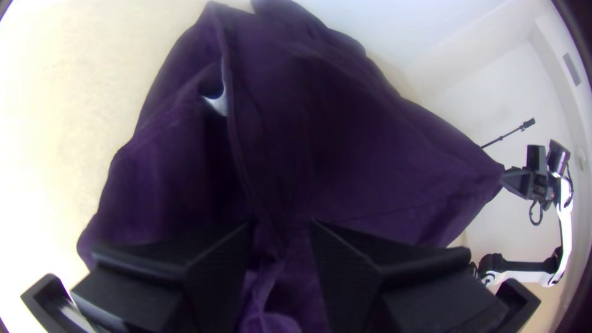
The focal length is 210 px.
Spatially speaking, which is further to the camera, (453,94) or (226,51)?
(453,94)

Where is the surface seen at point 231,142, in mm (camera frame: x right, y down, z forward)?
(-36, -21, 151)

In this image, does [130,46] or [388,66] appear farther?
[388,66]

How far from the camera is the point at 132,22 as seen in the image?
0.440 feet

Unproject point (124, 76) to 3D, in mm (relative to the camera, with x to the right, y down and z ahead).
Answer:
(-123, -74, 121)

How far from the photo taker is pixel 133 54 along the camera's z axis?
0.129 m

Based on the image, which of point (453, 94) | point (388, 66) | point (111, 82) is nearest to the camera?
point (111, 82)

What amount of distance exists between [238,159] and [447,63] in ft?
4.256

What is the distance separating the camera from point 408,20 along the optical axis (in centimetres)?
50.2

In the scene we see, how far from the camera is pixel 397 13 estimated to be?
1.541ft

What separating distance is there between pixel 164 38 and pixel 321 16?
0.464 m

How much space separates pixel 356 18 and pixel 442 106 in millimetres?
1539

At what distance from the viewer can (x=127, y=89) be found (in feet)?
0.394

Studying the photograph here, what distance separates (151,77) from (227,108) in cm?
7.1

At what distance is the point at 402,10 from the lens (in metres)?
0.453

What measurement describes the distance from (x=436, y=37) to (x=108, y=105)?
113.0 centimetres

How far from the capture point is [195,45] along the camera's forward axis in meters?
0.168

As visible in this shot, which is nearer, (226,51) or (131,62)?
(131,62)

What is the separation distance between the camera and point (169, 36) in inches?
6.10

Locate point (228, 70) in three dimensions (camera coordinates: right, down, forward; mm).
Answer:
(-46, -88, 168)

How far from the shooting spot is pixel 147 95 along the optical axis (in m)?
0.129

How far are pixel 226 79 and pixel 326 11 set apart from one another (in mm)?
463

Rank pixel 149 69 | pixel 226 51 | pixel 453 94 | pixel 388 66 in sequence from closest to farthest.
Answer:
1. pixel 149 69
2. pixel 226 51
3. pixel 388 66
4. pixel 453 94
